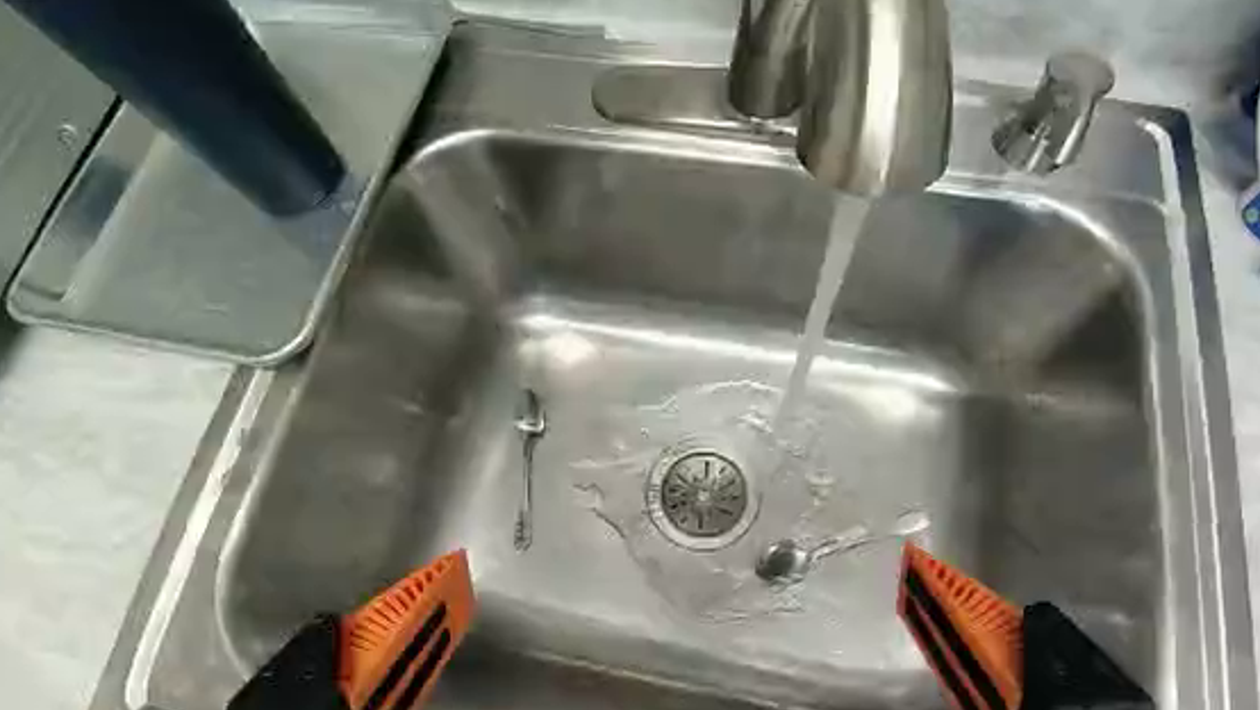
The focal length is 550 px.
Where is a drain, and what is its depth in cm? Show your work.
Location: (701, 506)
Endpoints: (647, 498), (751, 498)
Apparent size = 751 − 647 = 104 px
Actual size ≈ 10.5 cm
Depth = focal length × actual size / apparent size = 550 × 10.5 / 104 = 55.5 cm
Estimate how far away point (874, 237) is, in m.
0.428
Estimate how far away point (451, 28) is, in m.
0.425
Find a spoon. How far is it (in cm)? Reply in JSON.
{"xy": [531, 419], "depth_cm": 55.8}
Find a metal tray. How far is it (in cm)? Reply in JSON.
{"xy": [151, 253], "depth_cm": 37.7}
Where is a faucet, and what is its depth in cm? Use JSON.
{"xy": [838, 48], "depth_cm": 17.5}
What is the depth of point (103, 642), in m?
0.316
